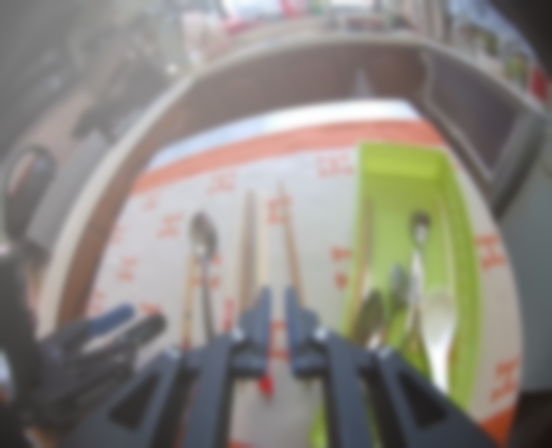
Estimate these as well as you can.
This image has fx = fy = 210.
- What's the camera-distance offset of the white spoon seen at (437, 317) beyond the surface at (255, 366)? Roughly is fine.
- Along the viewing axis, the white spoon seen at (437, 317) lies beyond the surface at (255, 366) by 7 centimetres.
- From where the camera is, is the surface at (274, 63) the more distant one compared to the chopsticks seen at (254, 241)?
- Yes
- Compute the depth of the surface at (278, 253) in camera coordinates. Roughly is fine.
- From where the picture was taken, the surface at (278, 253) is about 23 centimetres away.
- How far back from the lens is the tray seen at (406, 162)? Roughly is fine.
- The z-distance from the camera to the tray seen at (406, 162) is 21 centimetres.
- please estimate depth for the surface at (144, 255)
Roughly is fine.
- Looking through the camera, the surface at (144, 255) is about 29 centimetres away.
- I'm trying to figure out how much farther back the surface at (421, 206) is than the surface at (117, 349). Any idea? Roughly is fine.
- The range offset of the surface at (421, 206) beyond the surface at (117, 349) is 11 centimetres.
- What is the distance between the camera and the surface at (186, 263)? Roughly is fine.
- Looking through the camera, the surface at (186, 263) is about 26 centimetres away.
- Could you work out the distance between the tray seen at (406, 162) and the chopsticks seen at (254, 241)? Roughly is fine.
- The distance from the tray seen at (406, 162) to the chopsticks seen at (254, 241) is 21 centimetres.
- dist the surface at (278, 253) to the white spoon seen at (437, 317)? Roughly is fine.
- Between the surface at (278, 253) and the white spoon seen at (437, 317), the distance is 18 centimetres.
